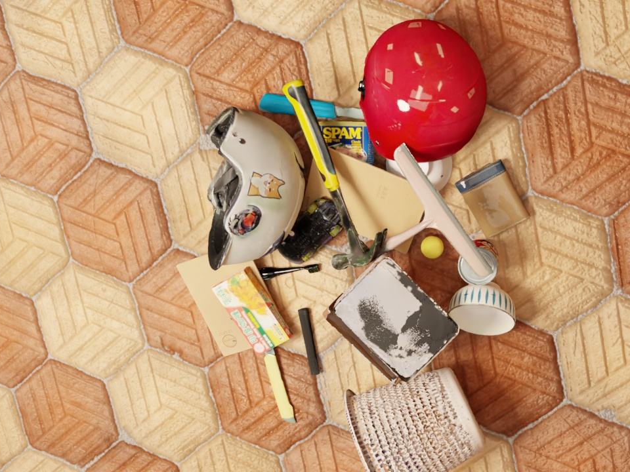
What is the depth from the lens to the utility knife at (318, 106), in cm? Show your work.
Edge pixels: (259, 101), (363, 116)
Real size across the line of sight ≈ 18.6 cm
Apparent size = √((363 - 259)² + (116 - 101)²) = 105 px
Focal length ≈ 600 px
Depth = focal length · real size / apparent size = 600 · 18.6 / 105 = 106.3 cm
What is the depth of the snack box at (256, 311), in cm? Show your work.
Edge pixels: (230, 277), (276, 345)
Real size across the line of sight ≈ 15.5 cm
Apparent size = √((276 - 230)² + (345 - 277)²) = 82 px
Depth = focal length · real size / apparent size = 600 · 15.5 / 82 = 113.4 cm
